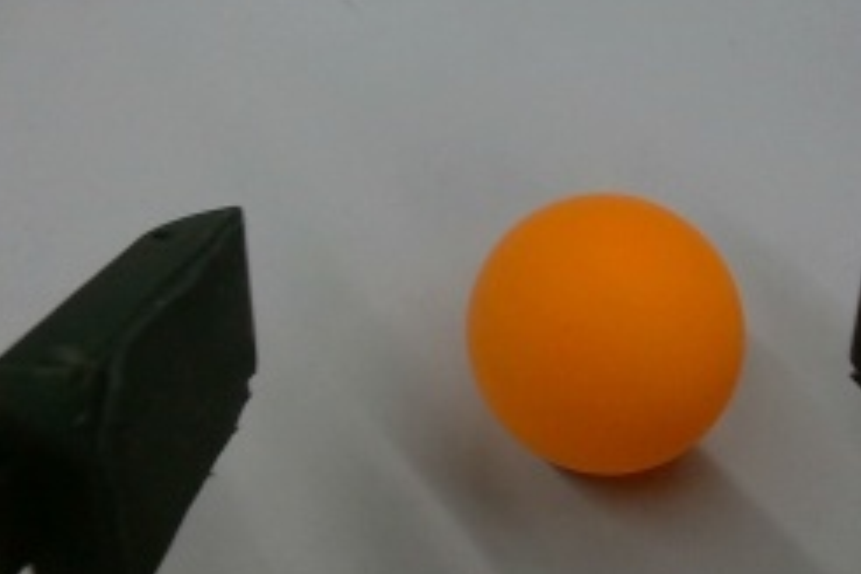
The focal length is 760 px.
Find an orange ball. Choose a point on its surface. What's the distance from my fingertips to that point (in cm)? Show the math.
Where the fingertips would meet: pixel (549, 246), depth ≈ 11.2 cm
Orange ball: pixel (607, 330), depth ≈ 9.5 cm
Ahead = object depth - fingertip depth = 9.5 - 11.2 = -1.7 cm
Right of the fingertips ≈ 0.6 cm
Down from the fingertips ≈ 1.0 cm
Straight-line distance = sqrt(ahead^2 + right^2 + down^2) = sqrt((-1.7)^2 + 0.6^2 + 1.0^2) = 2.1 cm
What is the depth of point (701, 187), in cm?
15.3
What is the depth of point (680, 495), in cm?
11.9
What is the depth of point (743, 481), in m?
0.120
